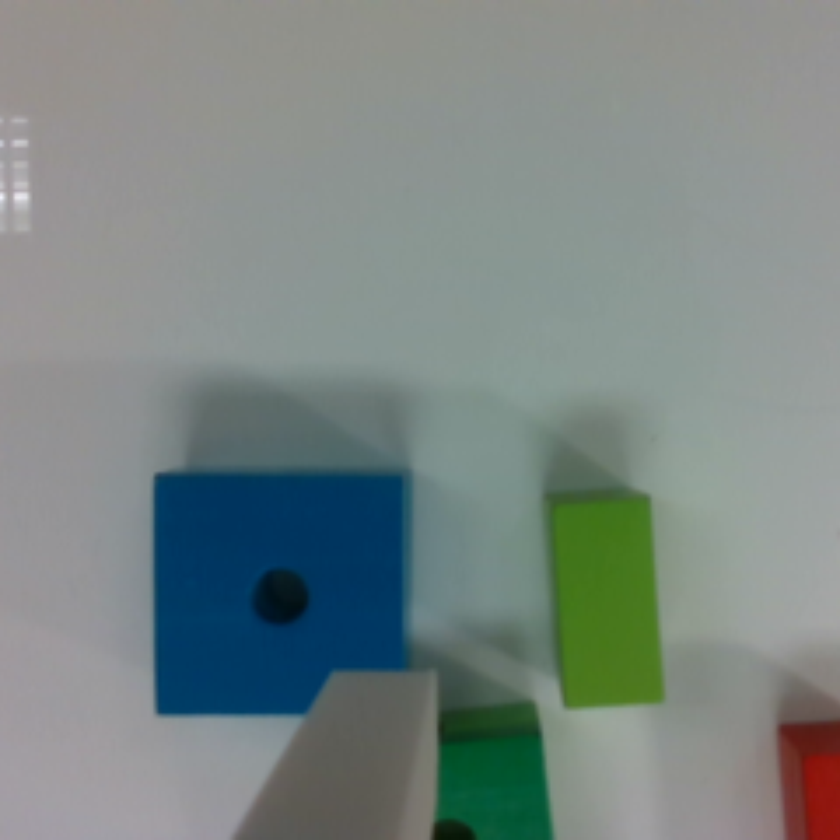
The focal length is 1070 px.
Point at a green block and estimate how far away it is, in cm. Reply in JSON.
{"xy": [610, 628], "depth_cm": 30.5}
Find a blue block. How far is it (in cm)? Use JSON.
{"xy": [239, 533], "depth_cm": 30.2}
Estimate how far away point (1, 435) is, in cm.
33.0
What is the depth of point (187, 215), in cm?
32.6
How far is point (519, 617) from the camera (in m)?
0.33
